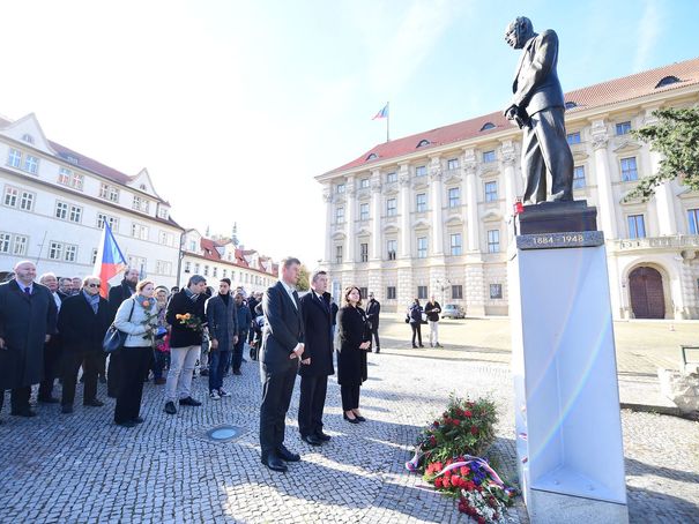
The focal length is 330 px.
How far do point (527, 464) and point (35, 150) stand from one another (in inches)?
1329

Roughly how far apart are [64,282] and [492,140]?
121 ft

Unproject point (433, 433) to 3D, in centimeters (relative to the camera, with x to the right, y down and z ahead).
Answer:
(93, 189, 362)

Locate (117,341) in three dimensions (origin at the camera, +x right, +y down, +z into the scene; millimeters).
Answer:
(-3520, 1200, 4957)

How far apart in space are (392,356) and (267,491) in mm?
8377

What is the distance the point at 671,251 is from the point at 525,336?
3395 centimetres

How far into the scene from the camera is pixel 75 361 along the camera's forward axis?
526 centimetres

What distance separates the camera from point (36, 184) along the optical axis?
924 inches

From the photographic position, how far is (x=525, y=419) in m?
2.93

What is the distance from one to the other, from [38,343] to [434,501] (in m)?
5.97

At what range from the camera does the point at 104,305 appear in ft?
19.3

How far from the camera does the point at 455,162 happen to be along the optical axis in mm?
36709

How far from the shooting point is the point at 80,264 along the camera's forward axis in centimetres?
2620

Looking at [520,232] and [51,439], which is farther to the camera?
[51,439]

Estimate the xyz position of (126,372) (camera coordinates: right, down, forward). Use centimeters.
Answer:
(-313, 155, 458)

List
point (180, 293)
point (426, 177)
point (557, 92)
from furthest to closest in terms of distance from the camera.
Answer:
point (426, 177)
point (180, 293)
point (557, 92)

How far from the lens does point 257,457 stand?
369cm

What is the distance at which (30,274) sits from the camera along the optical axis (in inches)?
199

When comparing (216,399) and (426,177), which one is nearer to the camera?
(216,399)

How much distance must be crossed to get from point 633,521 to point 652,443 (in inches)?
84.9

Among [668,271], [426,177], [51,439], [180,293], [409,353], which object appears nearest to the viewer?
[51,439]

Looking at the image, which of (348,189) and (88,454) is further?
(348,189)

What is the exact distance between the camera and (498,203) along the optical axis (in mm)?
33726
